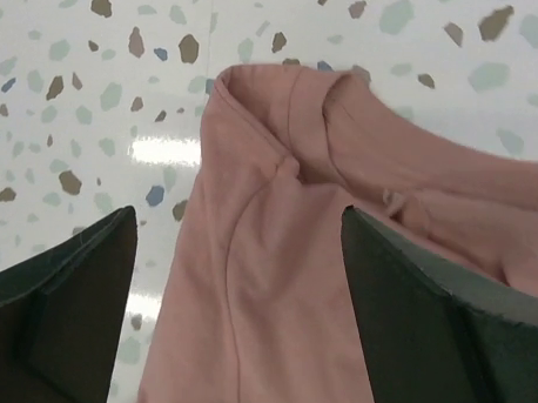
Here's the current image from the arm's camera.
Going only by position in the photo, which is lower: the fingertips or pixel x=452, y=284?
pixel x=452, y=284
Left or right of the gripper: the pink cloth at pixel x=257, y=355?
right
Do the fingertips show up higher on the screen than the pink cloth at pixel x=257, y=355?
yes
